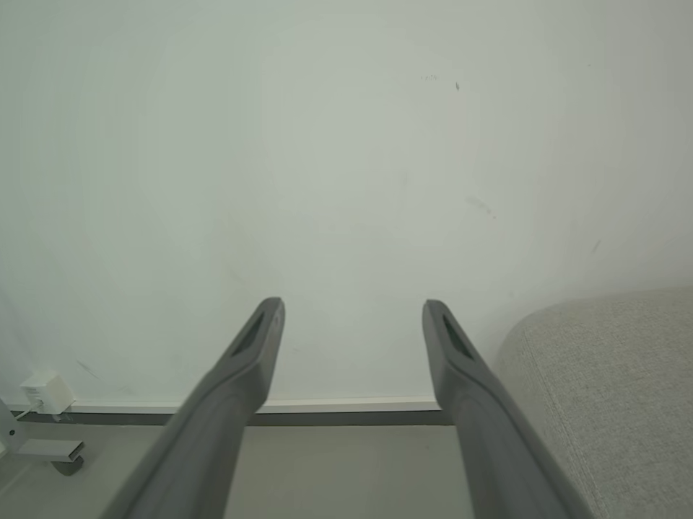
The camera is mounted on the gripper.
The range from the camera to the spot at (560, 300) is 55 cm.
From the lens, the spot at (395, 83) is about 48 cm away.
As far as I can tell, the spot at (80, 55) is 55 cm from the camera.
A straight line from the spot at (87, 117) to the spot at (560, 300) would be 82 cm long.
Depth-wise, the spot at (6, 245) exceeds the spot at (393, 159) by 21 cm.
In this image, the depth of the spot at (87, 117) is roughly 59 cm.
In this image, the depth of the spot at (296, 450) is roughly 70 cm.
